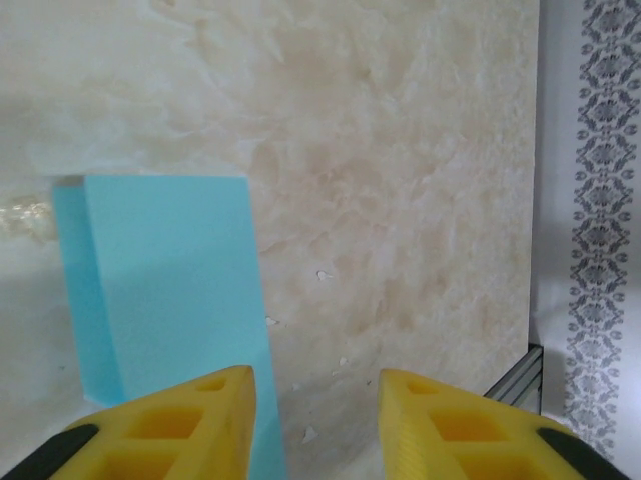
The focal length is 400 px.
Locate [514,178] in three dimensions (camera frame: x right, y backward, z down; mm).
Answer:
(265, -517, -86)

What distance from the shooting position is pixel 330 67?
0.267m

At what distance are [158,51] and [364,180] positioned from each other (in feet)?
0.547

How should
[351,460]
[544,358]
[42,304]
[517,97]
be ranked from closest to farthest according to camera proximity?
[42,304], [351,460], [517,97], [544,358]

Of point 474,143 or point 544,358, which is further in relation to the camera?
point 544,358

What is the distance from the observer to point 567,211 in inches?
23.55

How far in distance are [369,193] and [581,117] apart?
0.455 metres

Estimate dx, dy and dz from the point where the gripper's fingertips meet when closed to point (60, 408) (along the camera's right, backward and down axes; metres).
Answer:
(-0.112, -0.077, 0.038)

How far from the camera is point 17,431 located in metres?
0.161

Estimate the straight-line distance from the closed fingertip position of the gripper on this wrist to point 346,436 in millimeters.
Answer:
251

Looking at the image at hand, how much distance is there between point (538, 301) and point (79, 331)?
2.221ft

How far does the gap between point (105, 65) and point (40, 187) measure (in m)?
0.061

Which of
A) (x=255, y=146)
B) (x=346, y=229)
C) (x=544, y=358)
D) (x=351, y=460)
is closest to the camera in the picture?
(x=255, y=146)

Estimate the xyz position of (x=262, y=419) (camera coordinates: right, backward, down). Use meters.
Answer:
(-0.031, -0.242, 0.109)

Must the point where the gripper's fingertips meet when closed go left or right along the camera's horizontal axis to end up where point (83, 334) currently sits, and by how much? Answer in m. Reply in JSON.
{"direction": "left", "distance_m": 0.103}

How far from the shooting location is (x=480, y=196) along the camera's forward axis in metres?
0.450

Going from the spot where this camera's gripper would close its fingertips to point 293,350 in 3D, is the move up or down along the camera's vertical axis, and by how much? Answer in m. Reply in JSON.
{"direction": "down", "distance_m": 0.038}

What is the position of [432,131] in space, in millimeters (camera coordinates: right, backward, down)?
(110, -365, -104)

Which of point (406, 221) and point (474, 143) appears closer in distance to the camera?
point (406, 221)

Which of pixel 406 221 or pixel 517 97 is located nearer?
pixel 406 221

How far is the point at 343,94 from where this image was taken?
0.913ft

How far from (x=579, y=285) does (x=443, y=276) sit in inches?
13.59

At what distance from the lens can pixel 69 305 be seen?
0.171 metres

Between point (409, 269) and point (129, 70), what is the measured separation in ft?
0.875

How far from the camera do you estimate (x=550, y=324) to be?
2.109 ft

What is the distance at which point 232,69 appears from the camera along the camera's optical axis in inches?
8.52

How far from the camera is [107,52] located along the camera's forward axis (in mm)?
173
